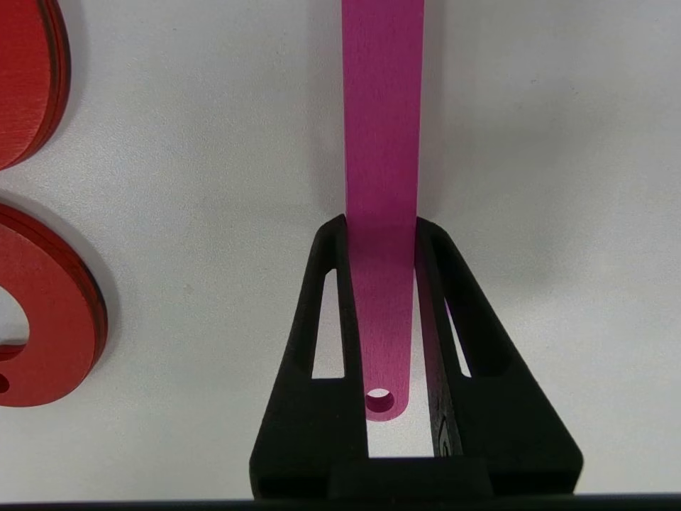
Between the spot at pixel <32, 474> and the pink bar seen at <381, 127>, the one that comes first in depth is the pink bar seen at <381, 127>.
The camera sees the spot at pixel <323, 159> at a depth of 12.1 centimeters.
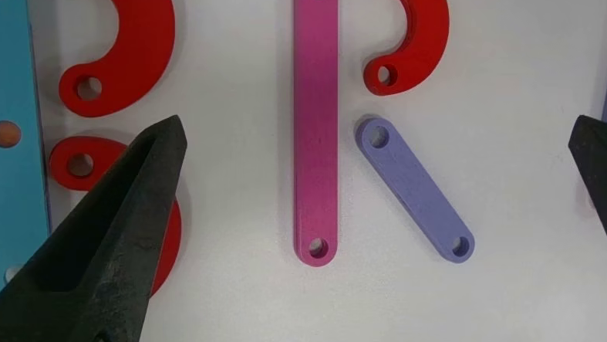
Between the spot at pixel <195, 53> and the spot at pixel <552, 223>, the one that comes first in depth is the spot at pixel <195, 53>.
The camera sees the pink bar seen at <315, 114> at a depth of 21.5 centimeters.
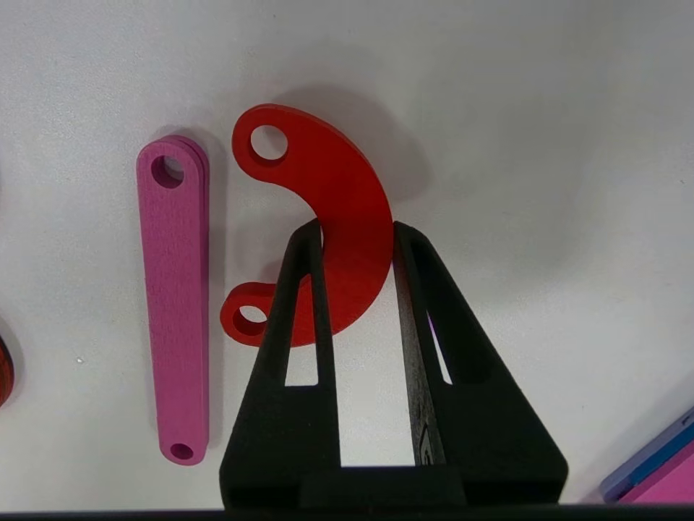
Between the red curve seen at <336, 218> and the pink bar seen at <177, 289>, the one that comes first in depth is the red curve.
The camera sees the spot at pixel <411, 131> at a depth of 12.3 centimeters.
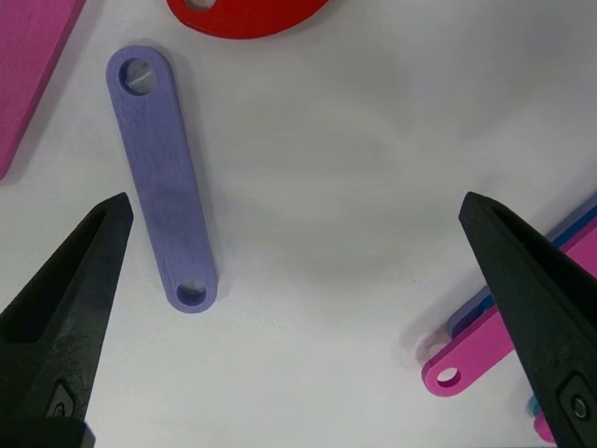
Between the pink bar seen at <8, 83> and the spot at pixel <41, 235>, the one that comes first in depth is the pink bar seen at <8, 83>.
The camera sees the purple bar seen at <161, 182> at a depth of 12.9 centimeters.
